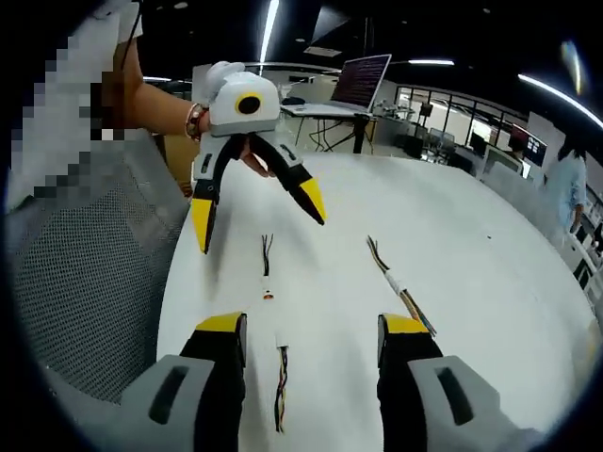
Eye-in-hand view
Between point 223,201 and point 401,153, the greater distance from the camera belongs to point 401,153.
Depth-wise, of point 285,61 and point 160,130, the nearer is point 160,130.
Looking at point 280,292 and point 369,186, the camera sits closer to point 280,292.
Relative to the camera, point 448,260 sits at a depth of 250 mm.
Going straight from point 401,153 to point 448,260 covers 4397 mm.
